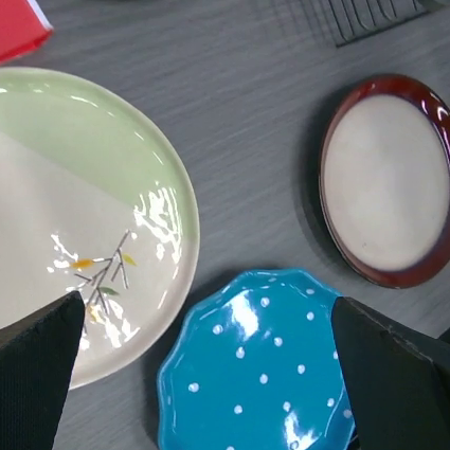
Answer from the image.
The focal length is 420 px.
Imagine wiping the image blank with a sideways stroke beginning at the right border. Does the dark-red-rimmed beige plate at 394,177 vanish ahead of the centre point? yes
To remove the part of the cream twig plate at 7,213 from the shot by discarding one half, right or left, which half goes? left
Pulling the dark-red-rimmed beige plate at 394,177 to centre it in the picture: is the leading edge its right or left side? left
